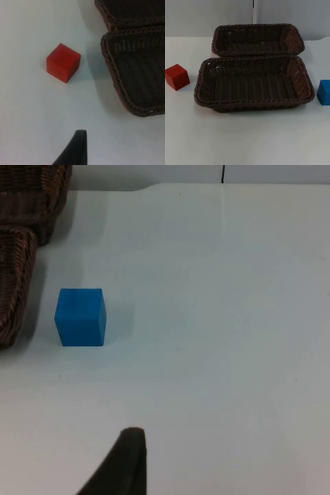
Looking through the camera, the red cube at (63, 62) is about 40 cm away.
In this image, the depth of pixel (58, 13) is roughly 54 cm.
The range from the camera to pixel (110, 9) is 54 cm.
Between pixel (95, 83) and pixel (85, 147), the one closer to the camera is pixel (85, 147).
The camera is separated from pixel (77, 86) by 44 cm.
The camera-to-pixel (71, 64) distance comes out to 40 cm.
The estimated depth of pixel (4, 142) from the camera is 37 cm.
